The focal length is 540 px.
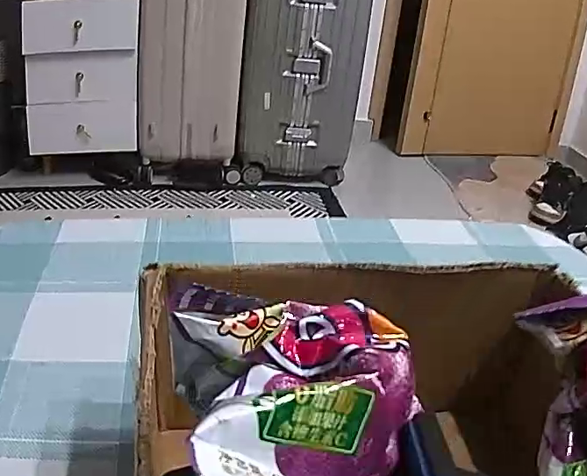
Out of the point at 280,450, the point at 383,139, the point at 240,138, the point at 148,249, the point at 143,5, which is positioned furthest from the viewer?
the point at 383,139

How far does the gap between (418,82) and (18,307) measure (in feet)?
7.051

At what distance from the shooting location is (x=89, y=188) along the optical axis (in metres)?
1.844

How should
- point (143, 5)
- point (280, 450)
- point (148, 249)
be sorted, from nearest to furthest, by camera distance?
point (280, 450) → point (148, 249) → point (143, 5)

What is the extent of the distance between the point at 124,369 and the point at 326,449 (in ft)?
1.049

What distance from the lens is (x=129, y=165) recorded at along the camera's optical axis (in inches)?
74.66

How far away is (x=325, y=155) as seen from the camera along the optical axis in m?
1.882

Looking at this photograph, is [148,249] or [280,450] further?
[148,249]

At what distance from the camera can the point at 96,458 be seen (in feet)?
1.006

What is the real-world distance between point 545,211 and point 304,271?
1.896m

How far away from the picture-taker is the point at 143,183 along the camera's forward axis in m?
1.863

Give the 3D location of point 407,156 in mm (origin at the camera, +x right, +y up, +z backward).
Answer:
(519, 381, -2438)

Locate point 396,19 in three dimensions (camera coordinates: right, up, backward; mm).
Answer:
(464, 1034, -2367)

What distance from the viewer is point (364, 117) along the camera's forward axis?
2.611m

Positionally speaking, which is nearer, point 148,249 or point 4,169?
point 148,249

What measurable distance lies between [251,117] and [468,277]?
1.585m

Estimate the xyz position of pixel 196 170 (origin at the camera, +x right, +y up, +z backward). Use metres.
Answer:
(-0.340, 0.240, -1.880)

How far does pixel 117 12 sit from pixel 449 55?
1.446 metres

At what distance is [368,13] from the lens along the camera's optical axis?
5.467ft

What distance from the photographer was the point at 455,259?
1.801 feet

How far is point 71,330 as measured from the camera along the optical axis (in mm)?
411
